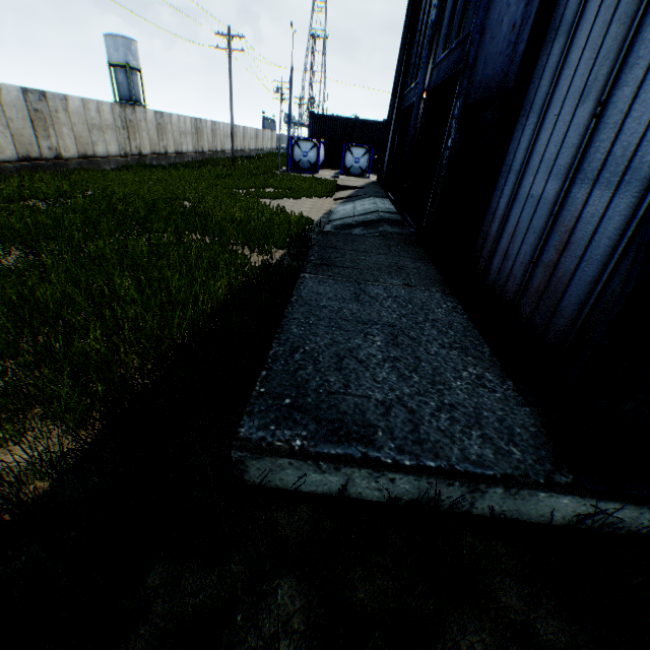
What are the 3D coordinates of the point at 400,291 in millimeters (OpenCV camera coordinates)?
(1460, -637, 6270)

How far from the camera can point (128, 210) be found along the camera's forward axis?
35.0 feet

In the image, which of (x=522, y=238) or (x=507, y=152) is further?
(x=507, y=152)

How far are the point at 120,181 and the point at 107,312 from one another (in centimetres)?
1456

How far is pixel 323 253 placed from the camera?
7.93 metres

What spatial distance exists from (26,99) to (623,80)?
21350mm

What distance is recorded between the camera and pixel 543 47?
16.3 feet

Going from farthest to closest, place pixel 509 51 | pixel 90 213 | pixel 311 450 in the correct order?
pixel 90 213 > pixel 509 51 > pixel 311 450

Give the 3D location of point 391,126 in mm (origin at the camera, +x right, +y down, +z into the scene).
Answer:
(4922, -14691, 24047)

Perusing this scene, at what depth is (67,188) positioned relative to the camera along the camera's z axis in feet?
42.7

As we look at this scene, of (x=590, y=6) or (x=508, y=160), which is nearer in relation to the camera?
(x=590, y=6)

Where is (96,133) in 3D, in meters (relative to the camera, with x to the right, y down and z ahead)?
(-13.21, -11.09, 18.83)

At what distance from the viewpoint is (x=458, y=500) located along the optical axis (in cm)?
295

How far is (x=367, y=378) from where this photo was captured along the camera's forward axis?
3.82 m

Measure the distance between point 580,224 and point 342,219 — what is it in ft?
36.2

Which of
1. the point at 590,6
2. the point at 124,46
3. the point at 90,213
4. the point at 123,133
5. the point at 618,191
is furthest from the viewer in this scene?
the point at 124,46

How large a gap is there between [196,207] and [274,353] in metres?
11.1

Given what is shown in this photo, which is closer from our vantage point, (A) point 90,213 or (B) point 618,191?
(B) point 618,191

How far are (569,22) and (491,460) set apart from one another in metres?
5.83

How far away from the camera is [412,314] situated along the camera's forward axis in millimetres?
5461

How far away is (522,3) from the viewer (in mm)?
5812

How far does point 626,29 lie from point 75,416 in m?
7.16

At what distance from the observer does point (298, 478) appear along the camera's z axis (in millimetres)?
2969
